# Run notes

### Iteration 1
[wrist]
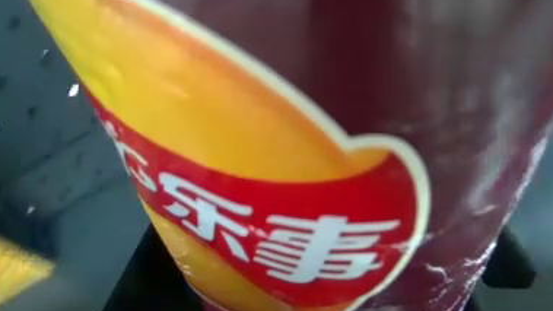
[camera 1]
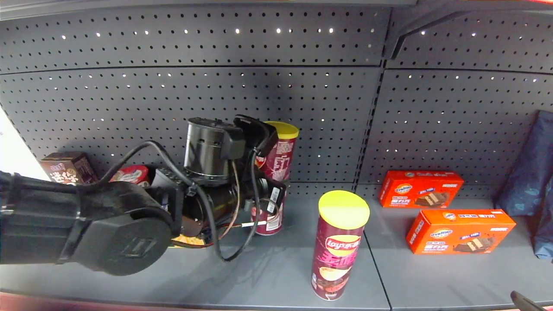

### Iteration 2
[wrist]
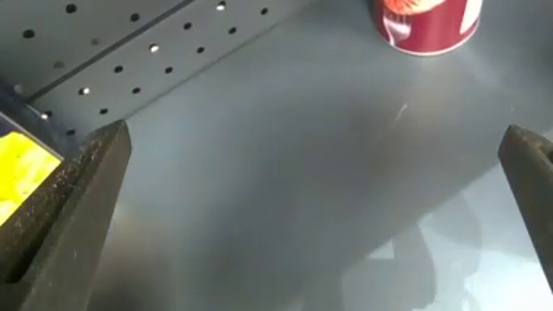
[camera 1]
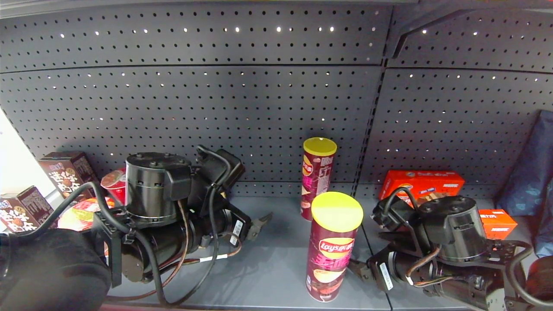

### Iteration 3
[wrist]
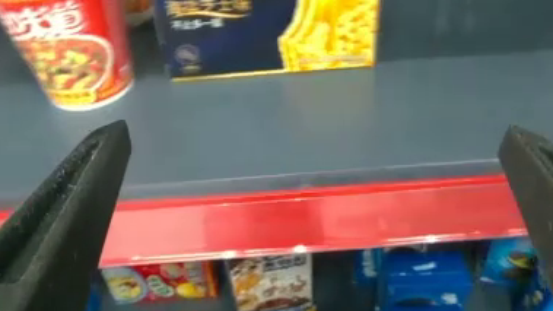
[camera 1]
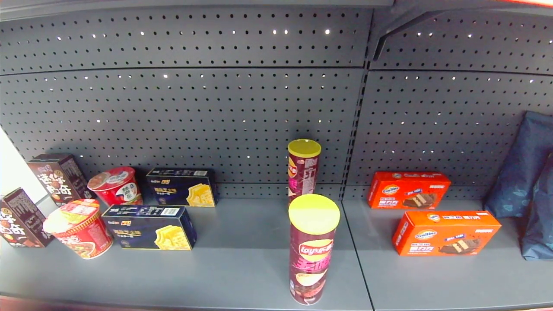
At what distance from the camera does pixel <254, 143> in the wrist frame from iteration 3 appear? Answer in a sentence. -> Pixel <254, 143> in the wrist frame from iteration 3 appears at a camera distance of 288 mm.
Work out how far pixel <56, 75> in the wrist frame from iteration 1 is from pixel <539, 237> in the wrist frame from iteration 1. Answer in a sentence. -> The distance of pixel <56, 75> in the wrist frame from iteration 1 from pixel <539, 237> in the wrist frame from iteration 1 is about 259 mm.
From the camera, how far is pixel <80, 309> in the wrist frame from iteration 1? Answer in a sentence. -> Along the camera's viewing axis, pixel <80, 309> in the wrist frame from iteration 1 is 267 mm out.
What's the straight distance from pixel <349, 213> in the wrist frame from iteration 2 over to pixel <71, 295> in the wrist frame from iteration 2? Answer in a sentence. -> Between pixel <349, 213> in the wrist frame from iteration 2 and pixel <71, 295> in the wrist frame from iteration 2, the distance is 171 mm.
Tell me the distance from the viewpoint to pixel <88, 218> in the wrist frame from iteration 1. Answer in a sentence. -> The distance from the camera to pixel <88, 218> in the wrist frame from iteration 1 is 287 mm.
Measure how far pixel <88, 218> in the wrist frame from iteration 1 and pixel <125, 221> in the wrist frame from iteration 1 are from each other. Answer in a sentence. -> In the real scene, pixel <88, 218> in the wrist frame from iteration 1 and pixel <125, 221> in the wrist frame from iteration 1 are separated by 23 mm, point to point.
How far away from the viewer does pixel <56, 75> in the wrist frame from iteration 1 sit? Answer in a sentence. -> Along the camera's viewing axis, pixel <56, 75> in the wrist frame from iteration 1 is 213 mm out.
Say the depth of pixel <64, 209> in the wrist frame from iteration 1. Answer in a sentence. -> Looking through the camera, pixel <64, 209> in the wrist frame from iteration 1 is about 289 mm away.
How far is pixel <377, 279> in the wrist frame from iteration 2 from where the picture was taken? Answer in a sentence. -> The depth of pixel <377, 279> in the wrist frame from iteration 2 is 227 mm.
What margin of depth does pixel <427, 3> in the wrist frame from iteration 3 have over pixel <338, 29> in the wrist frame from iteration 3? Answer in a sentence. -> With pixel <338, 29> in the wrist frame from iteration 3 set to zero depth, pixel <427, 3> in the wrist frame from iteration 3 sits at 86 mm.
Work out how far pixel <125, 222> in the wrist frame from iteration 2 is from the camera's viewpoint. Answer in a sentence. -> Looking through the camera, pixel <125, 222> in the wrist frame from iteration 2 is about 259 mm away.
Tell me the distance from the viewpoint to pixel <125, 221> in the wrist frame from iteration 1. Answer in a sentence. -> Pixel <125, 221> in the wrist frame from iteration 1 sits 287 mm from the camera.
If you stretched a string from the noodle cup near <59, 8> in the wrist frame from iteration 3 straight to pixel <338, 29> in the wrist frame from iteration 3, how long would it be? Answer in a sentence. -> The estimated distance from pixel <338, 29> in the wrist frame from iteration 3 to the noodle cup near <59, 8> in the wrist frame from iteration 3 is 184 mm.
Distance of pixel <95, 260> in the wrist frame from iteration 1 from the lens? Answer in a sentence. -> The z-distance from the camera to pixel <95, 260> in the wrist frame from iteration 1 is 275 mm.
